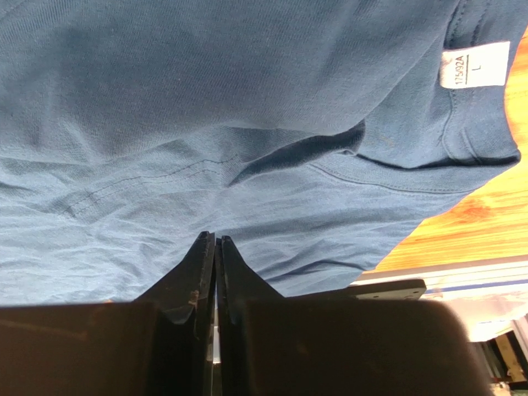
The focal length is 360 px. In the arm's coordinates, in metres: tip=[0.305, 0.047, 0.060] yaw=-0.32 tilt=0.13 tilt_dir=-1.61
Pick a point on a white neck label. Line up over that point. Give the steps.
White neck label: pixel (474, 66)
Where the gripper would land: (212, 155)
Error right in the image ≈ 0.100 m
Error up in the image ≈ 0.049 m
Image right, in the arm's axes = (cos(yaw), sin(yaw)) = (cos(-0.32), sin(-0.32)) = (0.949, -0.315)
Image up, in the arm's axes = (-sin(yaw), cos(yaw)) = (0.315, 0.949)
Move = error right · image right + error up · image up = 0.100 · (0.949, -0.315) + 0.049 · (0.315, 0.949) = (0.110, 0.015) m
Target = tip + move = (0.305, 0.047) + (0.110, 0.015) = (0.415, 0.062) m
Length of the move = √(0.110² + 0.015²) = 0.111 m
Lined up to begin with (within 0.02 m)? 0.111 ≥ 0.02, so no
